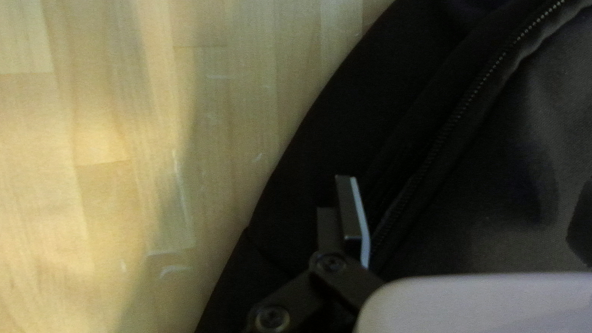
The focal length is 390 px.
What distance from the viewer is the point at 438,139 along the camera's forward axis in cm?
17.0

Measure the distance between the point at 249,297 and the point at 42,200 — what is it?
4.72 inches

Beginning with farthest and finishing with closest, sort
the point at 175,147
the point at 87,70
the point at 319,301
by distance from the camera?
the point at 175,147 > the point at 87,70 > the point at 319,301

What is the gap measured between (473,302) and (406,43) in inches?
6.51

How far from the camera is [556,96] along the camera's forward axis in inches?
6.53

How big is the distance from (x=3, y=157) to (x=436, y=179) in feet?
0.674

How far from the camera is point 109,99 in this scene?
20.3cm

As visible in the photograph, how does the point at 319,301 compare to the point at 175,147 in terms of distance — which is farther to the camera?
the point at 175,147

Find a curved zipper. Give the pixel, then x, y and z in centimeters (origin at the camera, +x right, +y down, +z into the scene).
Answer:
(482,79), at (7.7, -3.6, 16.1)

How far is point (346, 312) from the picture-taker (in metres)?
0.097

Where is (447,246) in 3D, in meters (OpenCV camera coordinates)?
(0.068, 0.036, 0.175)

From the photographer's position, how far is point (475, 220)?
173 millimetres

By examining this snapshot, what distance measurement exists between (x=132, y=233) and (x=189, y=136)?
65 millimetres

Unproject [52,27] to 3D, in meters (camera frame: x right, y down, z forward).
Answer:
(-0.115, -0.066, 0.186)

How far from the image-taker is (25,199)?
0.662 feet

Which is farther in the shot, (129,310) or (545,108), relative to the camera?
(129,310)

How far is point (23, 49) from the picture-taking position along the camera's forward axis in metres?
0.184

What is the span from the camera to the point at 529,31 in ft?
0.513
